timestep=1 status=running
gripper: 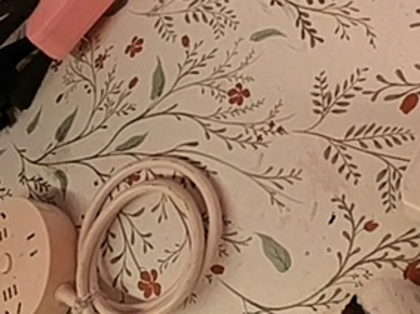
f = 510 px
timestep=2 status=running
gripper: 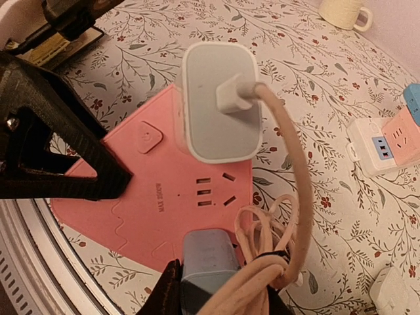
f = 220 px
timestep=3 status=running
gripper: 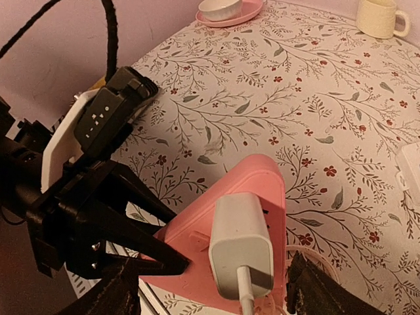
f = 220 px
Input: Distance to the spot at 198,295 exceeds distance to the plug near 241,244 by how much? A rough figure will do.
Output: approximately 3in
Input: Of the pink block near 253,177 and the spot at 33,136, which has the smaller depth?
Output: the pink block near 253,177
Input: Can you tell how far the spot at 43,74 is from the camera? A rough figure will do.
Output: approximately 18in
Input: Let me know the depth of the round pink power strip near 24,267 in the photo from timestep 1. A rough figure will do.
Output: approximately 13in
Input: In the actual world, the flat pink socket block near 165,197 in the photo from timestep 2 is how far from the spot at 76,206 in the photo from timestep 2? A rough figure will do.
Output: approximately 2in
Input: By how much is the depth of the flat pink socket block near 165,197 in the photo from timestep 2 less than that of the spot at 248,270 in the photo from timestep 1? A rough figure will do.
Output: 6in
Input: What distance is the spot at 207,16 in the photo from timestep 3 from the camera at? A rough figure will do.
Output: approximately 20in
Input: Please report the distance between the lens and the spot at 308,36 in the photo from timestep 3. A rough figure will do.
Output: approximately 17in
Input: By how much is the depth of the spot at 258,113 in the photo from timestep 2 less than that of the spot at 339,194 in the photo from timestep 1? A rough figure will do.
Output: 6in
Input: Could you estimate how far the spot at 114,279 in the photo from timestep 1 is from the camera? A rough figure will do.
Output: approximately 12in
